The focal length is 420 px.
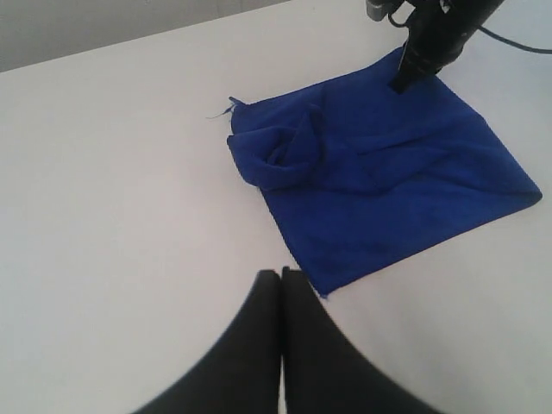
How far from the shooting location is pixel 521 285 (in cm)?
41.4

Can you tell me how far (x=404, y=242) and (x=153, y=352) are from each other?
267 mm

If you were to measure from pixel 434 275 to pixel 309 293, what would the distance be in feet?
1.196

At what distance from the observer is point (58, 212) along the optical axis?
0.496m

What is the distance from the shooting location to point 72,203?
1.652 feet

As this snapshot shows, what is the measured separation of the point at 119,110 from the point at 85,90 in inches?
3.01

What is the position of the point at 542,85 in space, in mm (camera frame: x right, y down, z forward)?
(371, -141, 595)

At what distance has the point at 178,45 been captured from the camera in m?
0.699

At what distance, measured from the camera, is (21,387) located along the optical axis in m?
0.379

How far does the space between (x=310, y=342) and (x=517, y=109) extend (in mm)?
595

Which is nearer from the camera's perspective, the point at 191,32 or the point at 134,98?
the point at 134,98

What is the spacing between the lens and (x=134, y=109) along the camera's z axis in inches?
23.80

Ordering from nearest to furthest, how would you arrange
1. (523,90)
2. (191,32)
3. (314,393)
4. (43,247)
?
(314,393)
(43,247)
(523,90)
(191,32)

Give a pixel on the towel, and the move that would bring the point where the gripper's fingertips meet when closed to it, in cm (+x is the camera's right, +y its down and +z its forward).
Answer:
(388,181), offset (13.0, -3.9, 37.0)

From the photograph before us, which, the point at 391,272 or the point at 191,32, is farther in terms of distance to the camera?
the point at 191,32

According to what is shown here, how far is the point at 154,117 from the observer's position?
23.31 inches

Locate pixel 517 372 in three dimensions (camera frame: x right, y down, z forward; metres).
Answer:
(0.207, 0.157, 0.365)

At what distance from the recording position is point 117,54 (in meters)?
0.689
